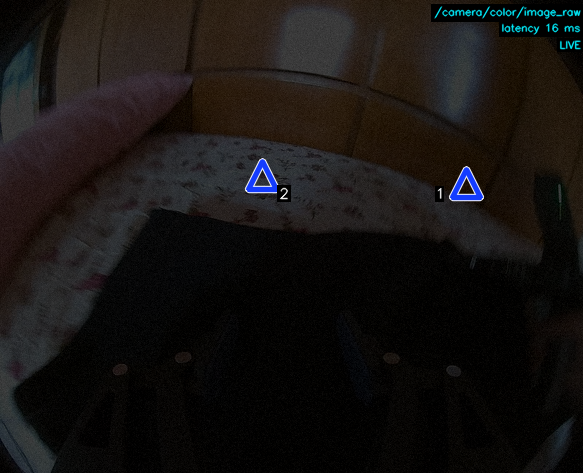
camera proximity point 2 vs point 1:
Point 2
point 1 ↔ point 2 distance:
48.4 centimetres
